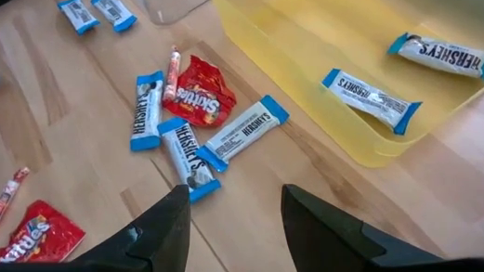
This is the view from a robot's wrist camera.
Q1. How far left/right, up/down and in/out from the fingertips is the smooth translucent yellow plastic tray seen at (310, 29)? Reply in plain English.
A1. I'd say 10 centimeters right, 6 centimeters up and 28 centimeters forward.

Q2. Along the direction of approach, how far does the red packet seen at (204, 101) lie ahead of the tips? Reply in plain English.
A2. Approx. 22 centimeters.

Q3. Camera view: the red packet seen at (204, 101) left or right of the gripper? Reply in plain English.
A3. Left, I think.

